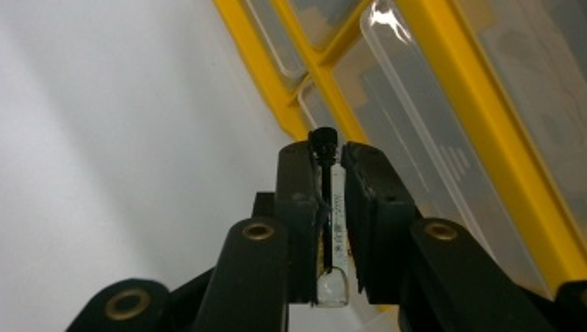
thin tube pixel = (329, 229)
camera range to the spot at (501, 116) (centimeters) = 10.2
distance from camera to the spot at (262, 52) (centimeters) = 28.5
